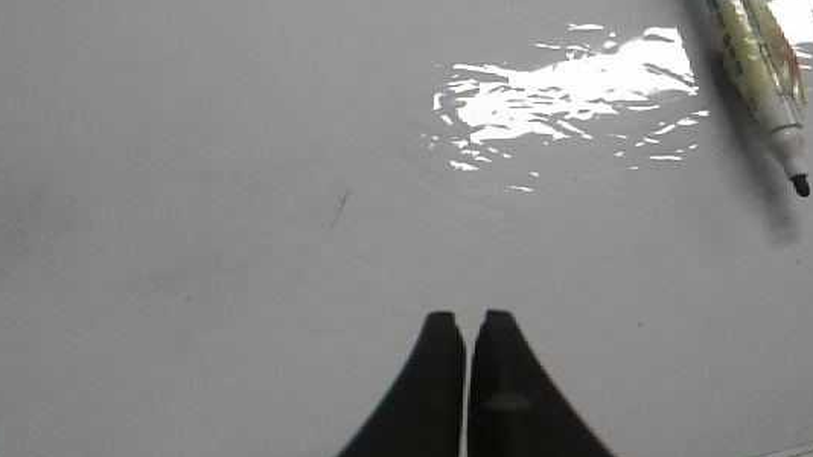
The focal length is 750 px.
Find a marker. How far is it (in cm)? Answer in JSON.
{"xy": [760, 60], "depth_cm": 29.7}
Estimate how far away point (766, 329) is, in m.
0.272
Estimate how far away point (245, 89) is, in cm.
33.8
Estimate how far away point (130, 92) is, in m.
0.343
